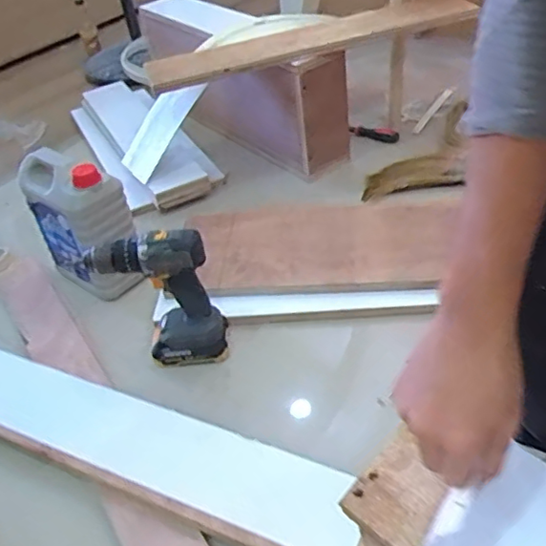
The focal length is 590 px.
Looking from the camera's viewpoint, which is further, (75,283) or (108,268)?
(75,283)

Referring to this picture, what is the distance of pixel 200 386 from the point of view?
90.3cm

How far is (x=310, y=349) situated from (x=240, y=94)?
2.068 feet

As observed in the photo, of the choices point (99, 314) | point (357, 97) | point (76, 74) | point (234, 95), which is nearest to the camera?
point (99, 314)

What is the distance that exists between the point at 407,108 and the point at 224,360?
3.045 ft

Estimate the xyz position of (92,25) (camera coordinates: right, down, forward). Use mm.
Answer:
(-719, -985, 2329)

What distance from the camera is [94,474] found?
2.369 feet

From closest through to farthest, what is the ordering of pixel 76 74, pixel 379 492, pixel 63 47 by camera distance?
pixel 379 492
pixel 76 74
pixel 63 47

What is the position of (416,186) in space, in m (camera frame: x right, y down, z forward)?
(0.285, -0.171, 1.161)

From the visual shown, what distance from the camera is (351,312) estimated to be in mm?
938

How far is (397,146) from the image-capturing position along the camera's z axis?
1365mm

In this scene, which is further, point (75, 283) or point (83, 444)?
point (75, 283)

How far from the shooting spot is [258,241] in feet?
3.459

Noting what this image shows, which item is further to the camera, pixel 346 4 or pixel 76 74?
pixel 76 74

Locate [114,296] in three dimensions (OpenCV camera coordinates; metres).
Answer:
(-0.284, 0.042, 1.047)

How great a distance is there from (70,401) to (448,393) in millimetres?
605

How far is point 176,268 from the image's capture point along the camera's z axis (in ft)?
2.636

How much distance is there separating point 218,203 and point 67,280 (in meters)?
0.341

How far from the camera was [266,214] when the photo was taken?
3.737ft

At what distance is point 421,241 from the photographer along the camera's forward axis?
102.3 cm

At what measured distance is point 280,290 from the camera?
3.132 ft

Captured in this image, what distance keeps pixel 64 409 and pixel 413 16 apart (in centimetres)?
98.8

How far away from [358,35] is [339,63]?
0.062m
